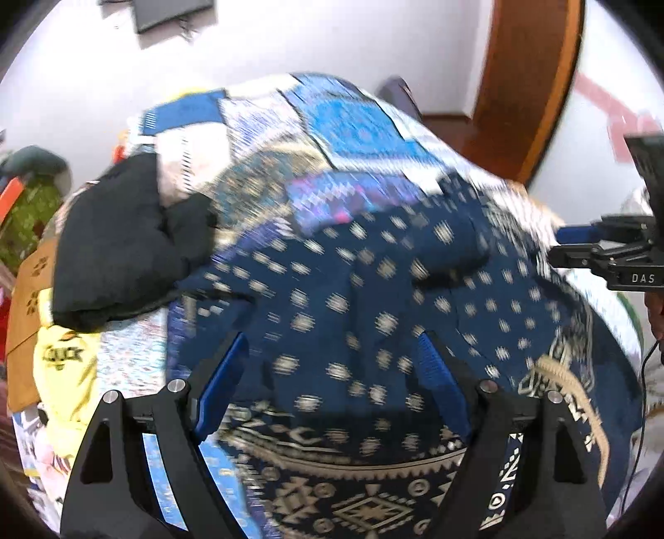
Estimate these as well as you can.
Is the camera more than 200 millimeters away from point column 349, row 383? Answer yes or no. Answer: no
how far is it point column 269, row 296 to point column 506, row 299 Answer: roughly 204 millimeters
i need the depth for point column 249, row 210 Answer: roughly 330 millimeters
